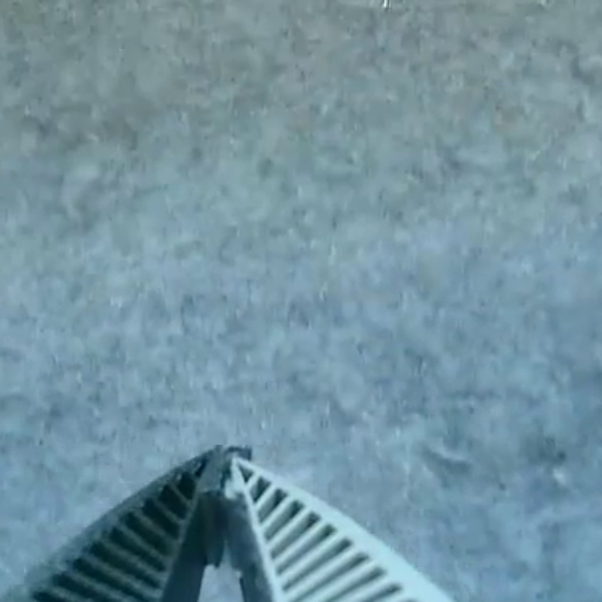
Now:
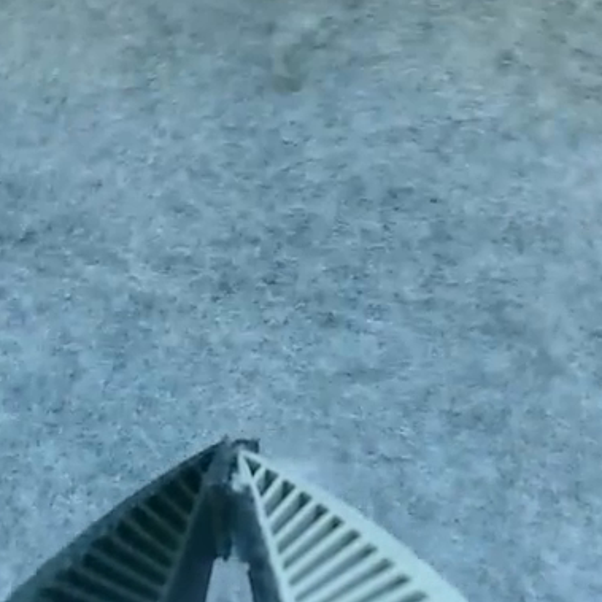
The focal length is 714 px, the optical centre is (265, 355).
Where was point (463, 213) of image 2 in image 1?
[250, 304]
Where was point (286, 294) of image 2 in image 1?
[110, 408]
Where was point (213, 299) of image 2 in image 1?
[47, 426]
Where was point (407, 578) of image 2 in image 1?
on the gripper
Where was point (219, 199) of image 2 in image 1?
[39, 338]
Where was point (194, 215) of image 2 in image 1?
[18, 357]
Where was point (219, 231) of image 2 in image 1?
[43, 366]
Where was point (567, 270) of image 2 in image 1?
[345, 333]
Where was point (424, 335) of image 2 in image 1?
[236, 416]
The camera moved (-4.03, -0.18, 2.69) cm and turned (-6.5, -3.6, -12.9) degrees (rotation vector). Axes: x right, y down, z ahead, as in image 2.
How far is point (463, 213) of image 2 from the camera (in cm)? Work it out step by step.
In image 1: (250, 304)
Lens distortion: small
Corrected for the turn = (250, 304) rotated by (6.5, 3.6, 12.9) degrees = (316, 225)
Shift in x = 316 − 463 = -147 px
Pixels from centre = 316 − 265 = 51 px
Depth = (focal length × move right − pixels from centre × move ahead) ÷ shift = (714 × (-4.03) − 51 × 2.69) ÷ (-147) = (-2877.42 − 137.19) ÷ (-147) = -3014.61 ÷ (-147) = 20.5 cm
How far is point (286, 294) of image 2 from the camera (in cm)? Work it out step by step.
In image 1: (110, 408)
Lens distortion: small
Corrected for the turn = (110, 408) rotated by (6.5, 3.6, 12.9) degrees = (157, 297)
Shift in x = 157 − 286 = -129 px
Pixels from centre = 157 − 265 = -108 px
Depth = (focal length × move right − pixels from centre × move ahead) ÷ shift = (714 × (-4.03) − (-108) × 2.69) ÷ (-129) = (-2877.42 − (-290.52)) ÷ (-129) = -2586.9 ÷ (-129) = 20.1 cm
